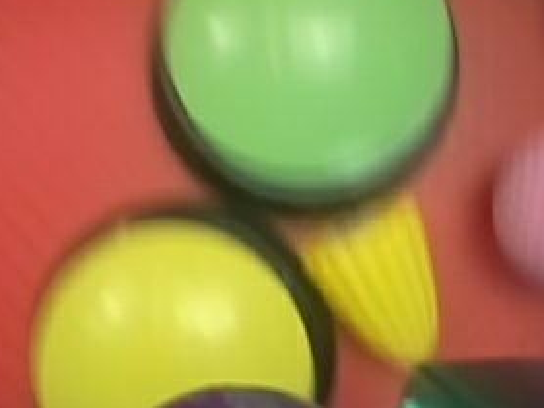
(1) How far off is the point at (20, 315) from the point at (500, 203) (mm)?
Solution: 142
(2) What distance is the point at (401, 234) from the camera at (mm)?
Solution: 164
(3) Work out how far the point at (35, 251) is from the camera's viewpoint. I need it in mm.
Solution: 191
